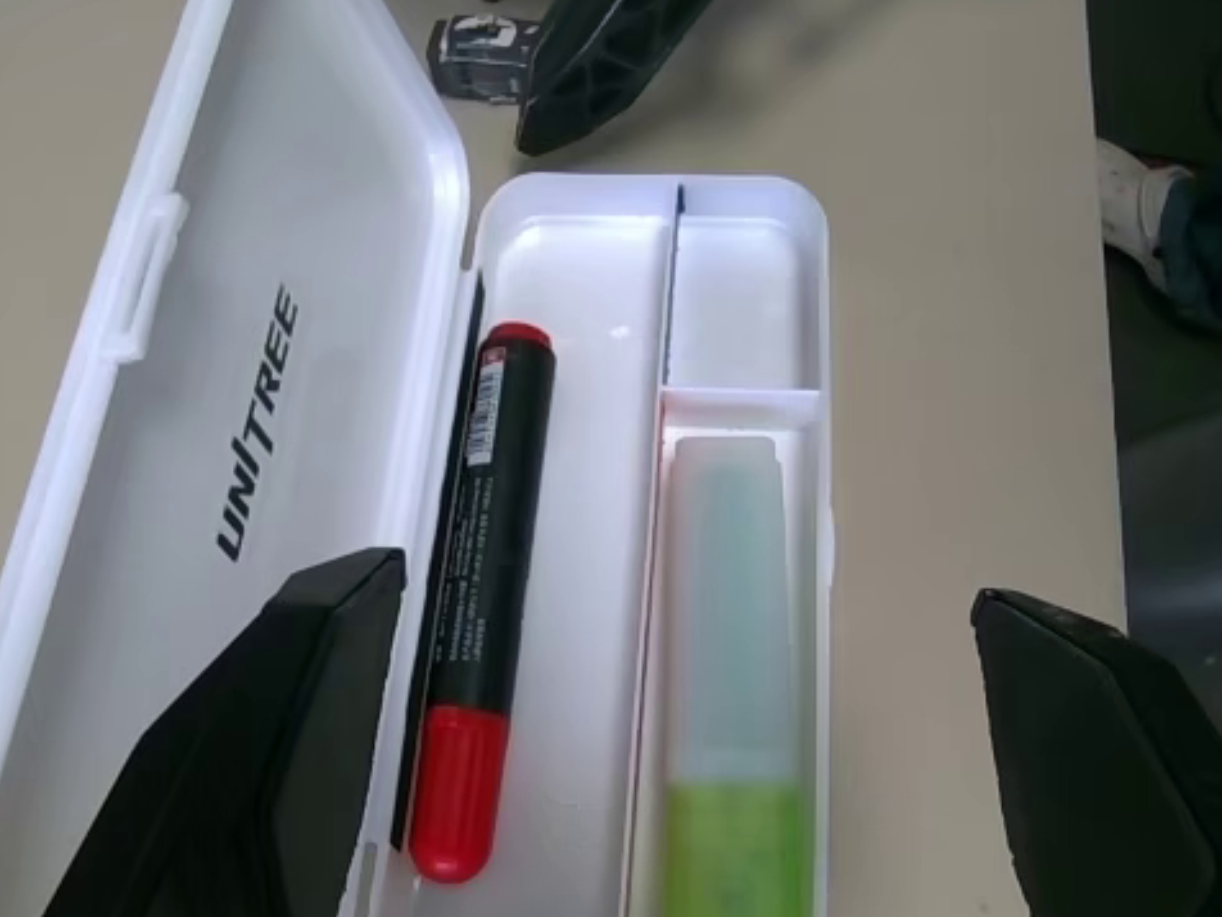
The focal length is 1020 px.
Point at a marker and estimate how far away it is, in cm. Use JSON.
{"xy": [494, 525], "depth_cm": 22.3}
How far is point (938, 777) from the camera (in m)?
0.207
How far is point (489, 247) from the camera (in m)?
0.256
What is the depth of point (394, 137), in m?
0.231
